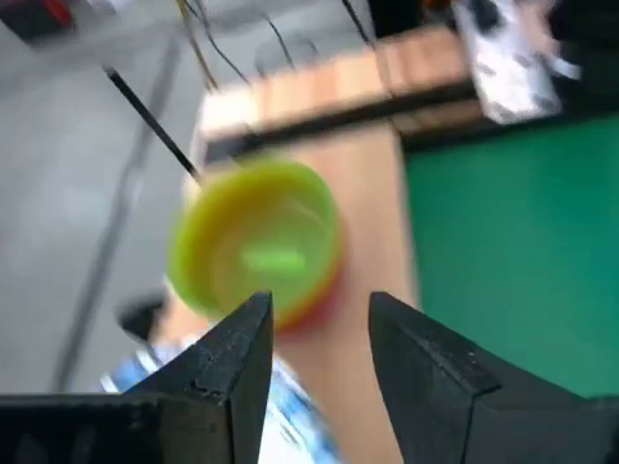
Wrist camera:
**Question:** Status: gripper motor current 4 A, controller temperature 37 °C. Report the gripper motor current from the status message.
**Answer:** The gripper motor current is 4 A.

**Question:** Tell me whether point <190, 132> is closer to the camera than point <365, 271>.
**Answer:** no

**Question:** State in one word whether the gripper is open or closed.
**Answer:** Open

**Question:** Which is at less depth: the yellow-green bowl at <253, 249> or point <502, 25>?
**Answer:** the yellow-green bowl at <253, 249>

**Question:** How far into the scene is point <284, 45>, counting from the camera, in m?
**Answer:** 2.123 m

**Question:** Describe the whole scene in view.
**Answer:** A dark gripper with two fingers reaches in from the bottom of a blurry view, above a light wooden surface with a yellow-green bowl on it. A green surface lies to the right, a grey floor shows on the left, and something white and blue is partly hidden behind the gripper. Some thin cables or rods are visible near the top.

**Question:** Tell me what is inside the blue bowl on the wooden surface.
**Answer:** The bowl on the wooden surface is yellow-green rather than blue, and it looks empty.

